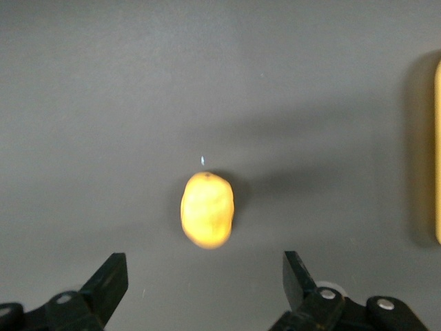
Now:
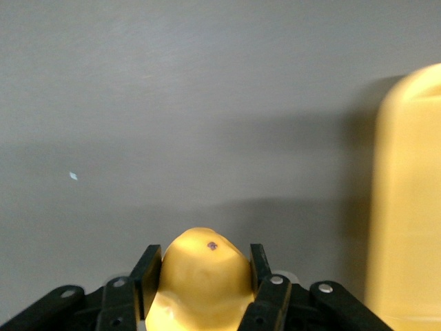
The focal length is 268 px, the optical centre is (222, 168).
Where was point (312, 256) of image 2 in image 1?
[384, 193]
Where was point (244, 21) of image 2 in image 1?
[329, 32]
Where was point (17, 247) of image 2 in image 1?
[153, 231]
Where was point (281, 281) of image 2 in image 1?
on the gripper
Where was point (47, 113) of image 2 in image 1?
[182, 116]
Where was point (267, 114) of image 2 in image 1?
[347, 94]
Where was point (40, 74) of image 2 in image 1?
[178, 88]
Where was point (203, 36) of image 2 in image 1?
[301, 46]
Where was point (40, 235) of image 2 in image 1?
[174, 217]
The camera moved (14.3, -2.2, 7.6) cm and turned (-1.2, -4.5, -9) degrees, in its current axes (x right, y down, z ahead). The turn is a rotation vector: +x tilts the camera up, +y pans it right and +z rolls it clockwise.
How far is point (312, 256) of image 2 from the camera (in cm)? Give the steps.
Same point in image 1: (384, 193)
Lens distortion: small
Corrected for the turn = (384, 193) rotated by (1.2, 4.5, 9) degrees = (408, 216)
Shift in x = 408 - 312 = 96 px
Pixels from centre = 408 - 222 = 186 px
Depth = (focal length · move right - pixels from centre · move ahead) / shift = (268 · 14.3 - 186 · 7.6) / 96 = (3832.4 - 1413.6) / 96 = 2418.8 / 96 = 25.2 cm
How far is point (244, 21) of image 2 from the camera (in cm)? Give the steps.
Same point in image 1: (329, 32)
Lens distortion: small
Corrected for the turn = (329, 32) rotated by (1.2, 4.5, 9) degrees = (377, 41)
Shift in x = 377 - 244 = 133 px
Pixels from centre = 377 - 222 = 155 px
Depth = (focal length · move right - pixels from centre · move ahead) / shift = (268 · 14.3 - 155 · 7.6) / 133 = (3832.4 - 1178) / 133 = 2654.4 / 133 = 20.0 cm
